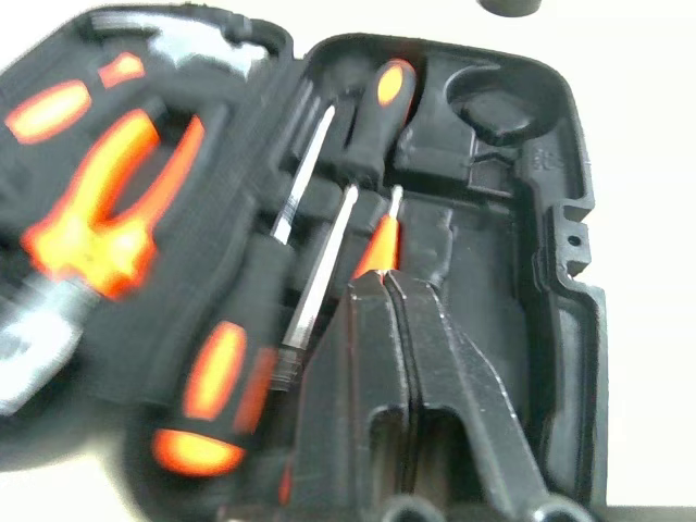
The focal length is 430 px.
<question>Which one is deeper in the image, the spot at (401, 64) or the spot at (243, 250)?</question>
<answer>The spot at (401, 64)</answer>
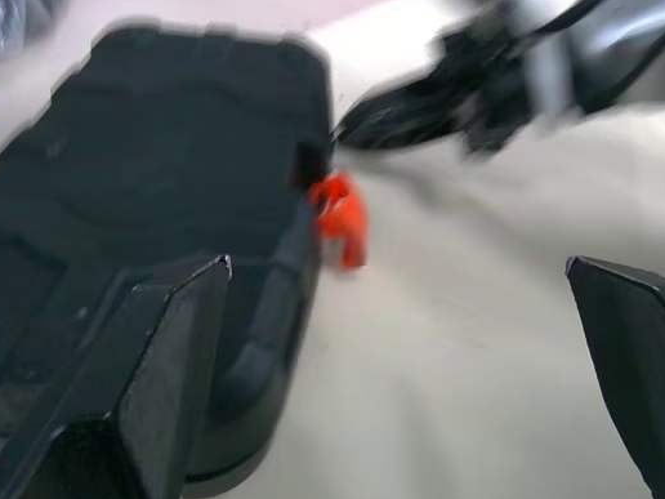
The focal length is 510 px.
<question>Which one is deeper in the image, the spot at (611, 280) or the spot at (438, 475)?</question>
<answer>The spot at (438, 475)</answer>
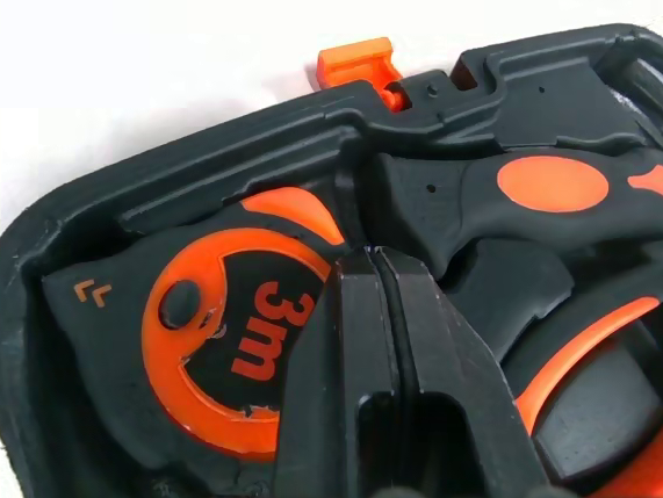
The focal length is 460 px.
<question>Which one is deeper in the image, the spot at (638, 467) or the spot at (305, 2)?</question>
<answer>The spot at (305, 2)</answer>
